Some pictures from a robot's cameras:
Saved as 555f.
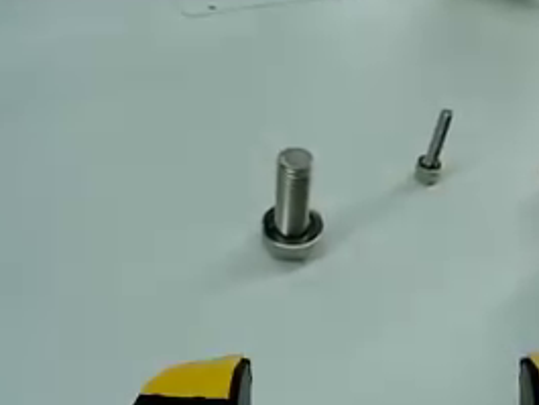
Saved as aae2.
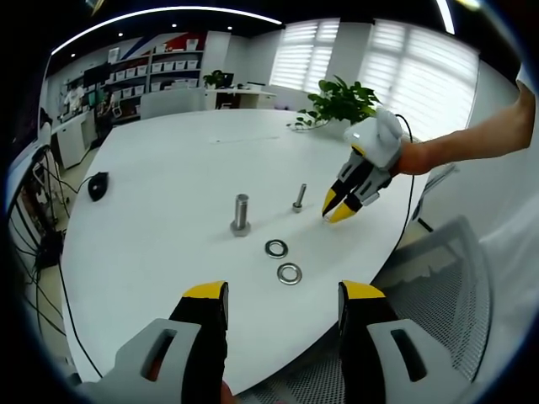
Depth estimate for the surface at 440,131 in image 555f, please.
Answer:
about 11.2 in
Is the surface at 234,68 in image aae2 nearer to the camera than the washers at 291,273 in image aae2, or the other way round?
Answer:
the washers at 291,273 in image aae2
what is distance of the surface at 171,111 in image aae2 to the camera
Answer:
about 33.2 in
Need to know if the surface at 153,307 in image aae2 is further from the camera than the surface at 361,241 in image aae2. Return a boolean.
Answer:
false
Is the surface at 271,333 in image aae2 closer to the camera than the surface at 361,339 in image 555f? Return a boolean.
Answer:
true
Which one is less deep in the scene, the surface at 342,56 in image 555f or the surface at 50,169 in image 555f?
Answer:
the surface at 50,169 in image 555f
